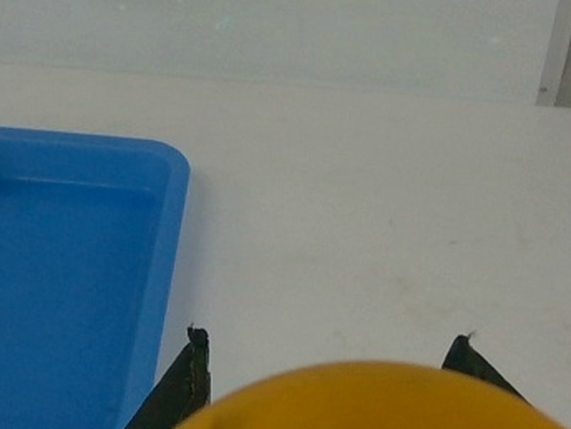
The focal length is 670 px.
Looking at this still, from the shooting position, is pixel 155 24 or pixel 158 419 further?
pixel 155 24

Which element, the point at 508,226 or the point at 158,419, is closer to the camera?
the point at 158,419

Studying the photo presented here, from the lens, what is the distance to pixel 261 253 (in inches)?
17.84

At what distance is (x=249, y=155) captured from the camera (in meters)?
0.537

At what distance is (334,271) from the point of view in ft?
1.476

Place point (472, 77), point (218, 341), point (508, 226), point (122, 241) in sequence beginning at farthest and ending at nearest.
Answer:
point (472, 77) > point (508, 226) > point (122, 241) > point (218, 341)

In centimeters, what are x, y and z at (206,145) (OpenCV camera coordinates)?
(-6.5, -5.6, 54.0)

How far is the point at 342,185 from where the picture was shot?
523mm

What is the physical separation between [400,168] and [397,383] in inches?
19.04

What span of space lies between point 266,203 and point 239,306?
0.341 ft

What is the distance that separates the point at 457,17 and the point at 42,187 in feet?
1.353

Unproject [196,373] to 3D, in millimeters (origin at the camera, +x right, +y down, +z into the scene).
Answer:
(-13, 23, 96)

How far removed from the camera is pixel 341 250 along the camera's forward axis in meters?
0.467

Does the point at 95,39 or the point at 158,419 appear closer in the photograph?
the point at 158,419

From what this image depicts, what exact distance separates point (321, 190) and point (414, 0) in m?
0.235

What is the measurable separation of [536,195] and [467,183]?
0.057 metres

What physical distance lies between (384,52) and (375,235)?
0.781 ft

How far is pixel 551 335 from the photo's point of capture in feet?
1.413

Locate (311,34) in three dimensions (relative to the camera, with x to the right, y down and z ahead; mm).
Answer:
(24, -171, 631)

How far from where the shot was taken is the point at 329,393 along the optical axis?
7.6 centimetres

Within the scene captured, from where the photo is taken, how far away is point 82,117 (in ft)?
1.810

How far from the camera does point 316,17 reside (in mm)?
625

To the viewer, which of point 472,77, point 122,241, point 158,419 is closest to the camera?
point 158,419
